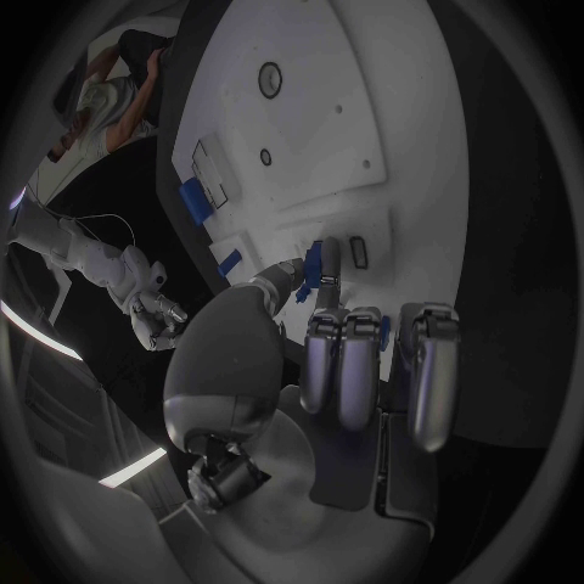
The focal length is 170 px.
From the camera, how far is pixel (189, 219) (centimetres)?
36 cm, roughly.
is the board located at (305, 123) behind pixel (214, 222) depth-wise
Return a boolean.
false
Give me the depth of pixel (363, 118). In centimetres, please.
Around 7 cm.
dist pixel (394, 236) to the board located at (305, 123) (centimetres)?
It comes to 9 cm.
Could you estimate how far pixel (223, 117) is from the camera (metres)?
Estimated at 0.12 m.
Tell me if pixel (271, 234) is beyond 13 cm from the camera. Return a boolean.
true
